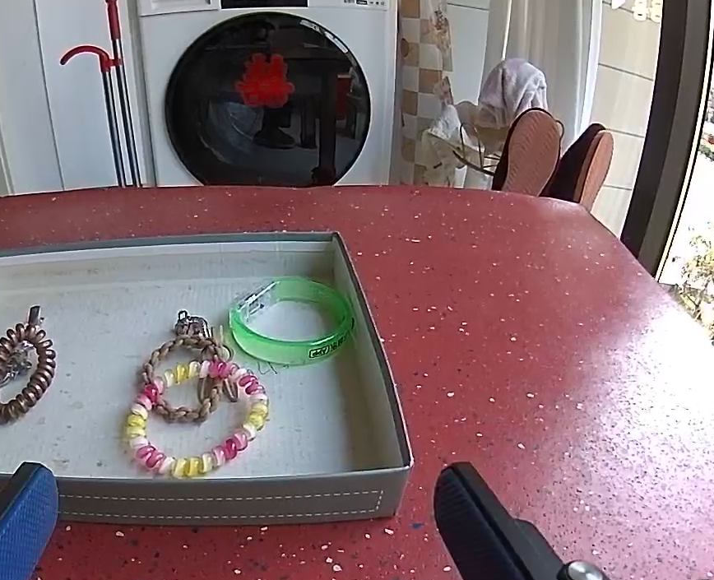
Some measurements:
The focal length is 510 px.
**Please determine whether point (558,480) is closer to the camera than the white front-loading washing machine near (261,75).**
yes

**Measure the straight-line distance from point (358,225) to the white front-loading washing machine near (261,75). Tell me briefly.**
Point (358,225) and the white front-loading washing machine near (261,75) sit about 797 millimetres from each other.

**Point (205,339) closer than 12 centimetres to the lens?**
no

